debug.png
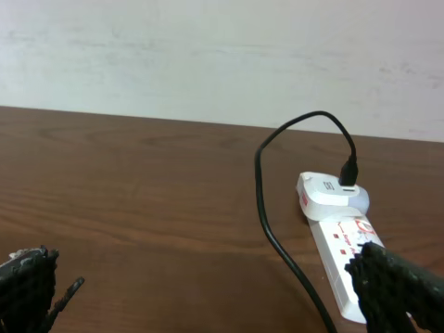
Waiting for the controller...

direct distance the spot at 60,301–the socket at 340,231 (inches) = 11.1
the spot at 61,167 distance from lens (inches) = 16.9
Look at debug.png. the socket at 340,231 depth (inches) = 12.9
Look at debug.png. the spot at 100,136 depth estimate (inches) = 20.5
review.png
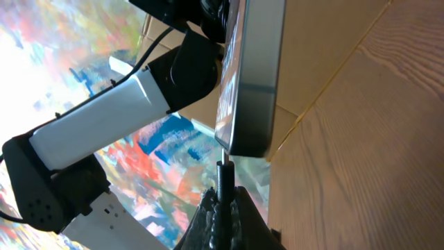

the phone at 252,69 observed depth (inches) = 2.1
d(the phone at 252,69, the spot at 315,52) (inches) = 27.0
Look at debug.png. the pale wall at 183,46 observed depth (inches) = 21.2
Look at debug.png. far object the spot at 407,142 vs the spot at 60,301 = spot at 407,142
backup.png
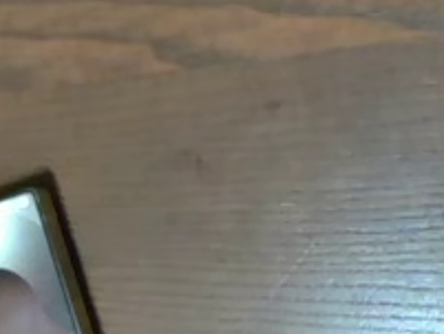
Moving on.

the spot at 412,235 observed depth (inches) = 9.3
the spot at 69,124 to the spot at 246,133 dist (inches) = 3.2
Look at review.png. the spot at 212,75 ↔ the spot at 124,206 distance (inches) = 49.2
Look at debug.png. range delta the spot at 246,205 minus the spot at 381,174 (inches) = -4.3
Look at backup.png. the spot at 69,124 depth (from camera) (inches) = 11.8
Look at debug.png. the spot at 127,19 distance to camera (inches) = 20.2
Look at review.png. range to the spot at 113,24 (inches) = 31.1
